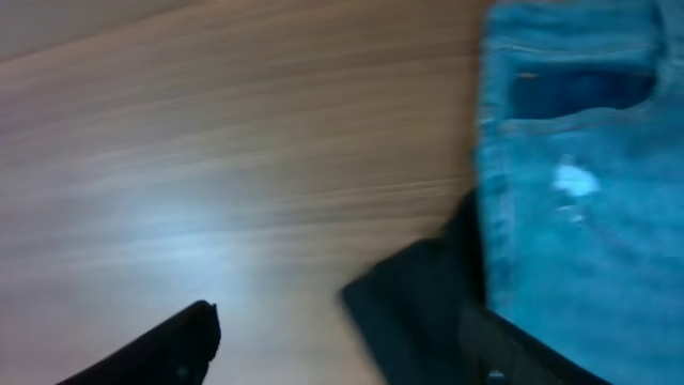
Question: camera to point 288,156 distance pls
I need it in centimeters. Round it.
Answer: 29cm.

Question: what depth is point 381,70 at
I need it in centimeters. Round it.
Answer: 29cm.

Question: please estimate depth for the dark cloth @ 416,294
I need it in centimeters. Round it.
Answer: 24cm.

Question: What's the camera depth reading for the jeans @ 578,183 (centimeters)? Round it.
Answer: 20cm.

